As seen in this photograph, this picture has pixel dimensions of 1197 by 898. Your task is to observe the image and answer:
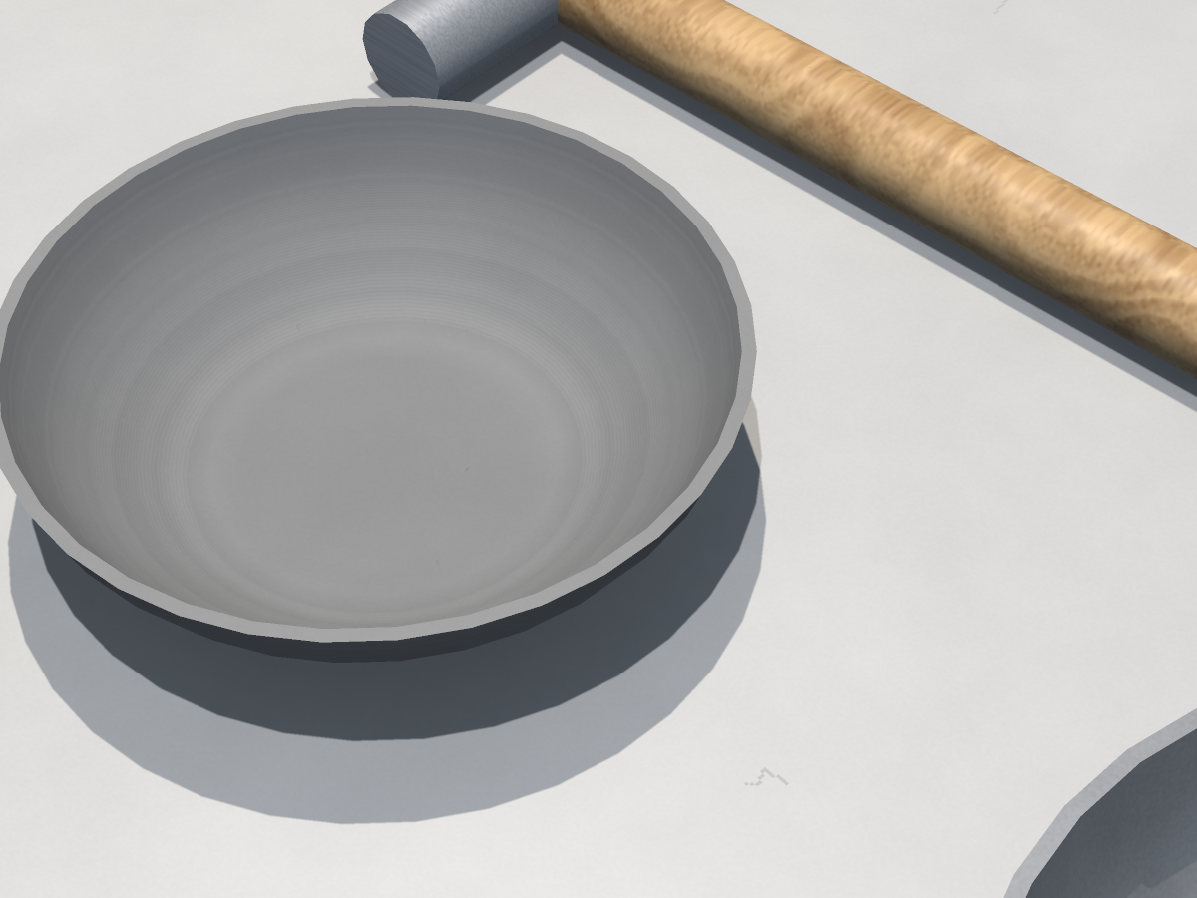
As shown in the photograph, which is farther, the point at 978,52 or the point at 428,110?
the point at 978,52

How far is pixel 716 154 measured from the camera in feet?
1.822

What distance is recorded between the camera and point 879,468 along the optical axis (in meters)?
0.485

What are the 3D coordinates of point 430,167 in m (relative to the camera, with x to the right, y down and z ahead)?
(-0.038, -0.063, 0.510)

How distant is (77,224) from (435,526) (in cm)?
10.0

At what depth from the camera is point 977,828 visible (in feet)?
1.388

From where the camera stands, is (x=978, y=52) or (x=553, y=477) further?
(x=978, y=52)

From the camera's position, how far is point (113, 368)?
48.1 centimetres

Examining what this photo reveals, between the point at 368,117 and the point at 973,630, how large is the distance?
176mm

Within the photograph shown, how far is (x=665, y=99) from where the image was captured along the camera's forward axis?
570mm

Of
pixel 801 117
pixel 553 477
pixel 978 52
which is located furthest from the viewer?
pixel 978 52

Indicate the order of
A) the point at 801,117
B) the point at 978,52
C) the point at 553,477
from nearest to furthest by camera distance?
the point at 553,477 < the point at 801,117 < the point at 978,52

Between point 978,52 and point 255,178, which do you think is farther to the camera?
point 978,52

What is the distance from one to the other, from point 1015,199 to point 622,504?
121mm

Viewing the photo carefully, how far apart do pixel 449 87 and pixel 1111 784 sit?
273 millimetres

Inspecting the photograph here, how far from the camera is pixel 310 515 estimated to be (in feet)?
1.543

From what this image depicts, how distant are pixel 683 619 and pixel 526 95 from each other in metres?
0.172

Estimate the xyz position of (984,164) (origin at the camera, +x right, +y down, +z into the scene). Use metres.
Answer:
(0.088, -0.065, 0.514)

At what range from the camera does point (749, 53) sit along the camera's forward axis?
0.544m

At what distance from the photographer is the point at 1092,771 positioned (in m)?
0.432

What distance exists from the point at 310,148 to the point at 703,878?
19.1 cm

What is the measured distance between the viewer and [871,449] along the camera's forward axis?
0.489 metres

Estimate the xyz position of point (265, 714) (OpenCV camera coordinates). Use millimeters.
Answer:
(-65, 52, 441)
